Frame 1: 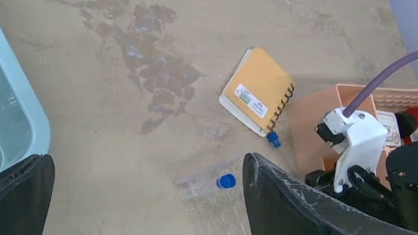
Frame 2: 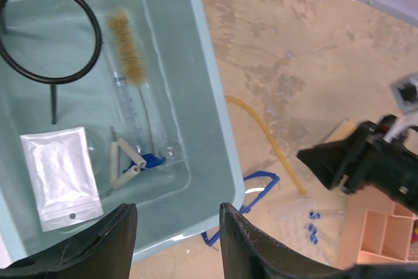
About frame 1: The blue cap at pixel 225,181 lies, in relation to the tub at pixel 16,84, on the right side of it in the image.
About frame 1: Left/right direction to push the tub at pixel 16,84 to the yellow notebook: right.
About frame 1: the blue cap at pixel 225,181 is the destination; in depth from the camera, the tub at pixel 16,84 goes farther
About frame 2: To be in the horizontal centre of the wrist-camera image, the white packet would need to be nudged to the right.
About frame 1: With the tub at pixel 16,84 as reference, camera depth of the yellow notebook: farther.
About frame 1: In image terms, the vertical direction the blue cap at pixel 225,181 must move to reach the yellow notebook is up.
